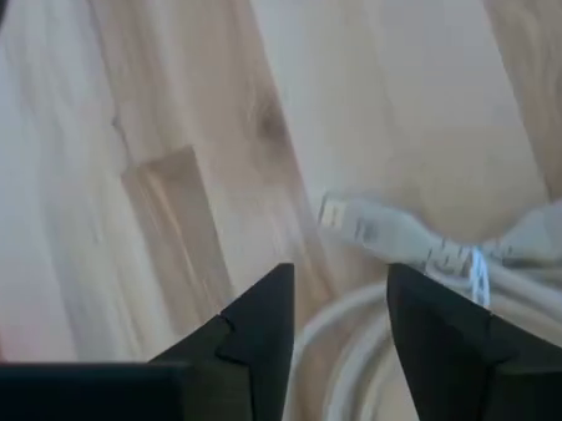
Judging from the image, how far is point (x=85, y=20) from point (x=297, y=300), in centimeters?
17.3 cm
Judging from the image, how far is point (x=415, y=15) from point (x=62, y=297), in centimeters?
21.1 cm
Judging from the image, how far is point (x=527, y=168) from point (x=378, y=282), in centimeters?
7.4 cm
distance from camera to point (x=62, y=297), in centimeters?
20.9 cm
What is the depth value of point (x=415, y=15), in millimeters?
163 mm
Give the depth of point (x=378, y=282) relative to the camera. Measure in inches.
6.5 in
